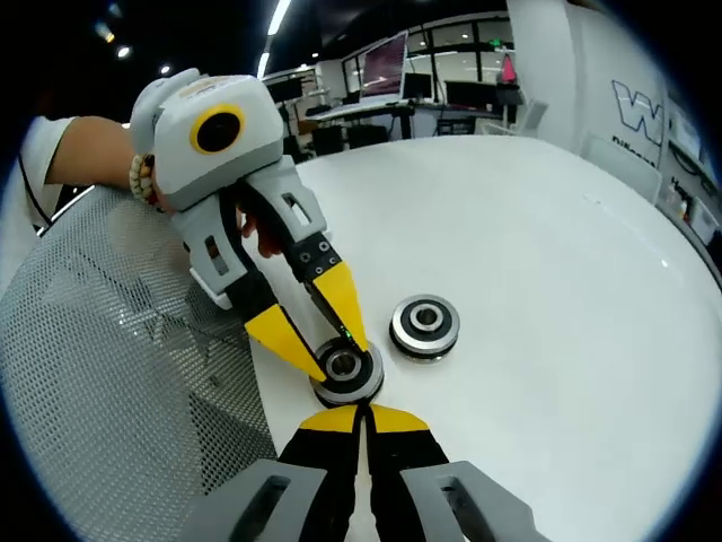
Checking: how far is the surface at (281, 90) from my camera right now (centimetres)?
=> 253.6
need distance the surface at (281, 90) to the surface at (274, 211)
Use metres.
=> 3.946
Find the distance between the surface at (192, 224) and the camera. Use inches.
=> 4.2
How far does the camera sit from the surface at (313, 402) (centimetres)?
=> 13.2
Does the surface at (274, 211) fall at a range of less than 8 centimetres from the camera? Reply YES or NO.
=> NO
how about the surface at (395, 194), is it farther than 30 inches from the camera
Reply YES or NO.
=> NO
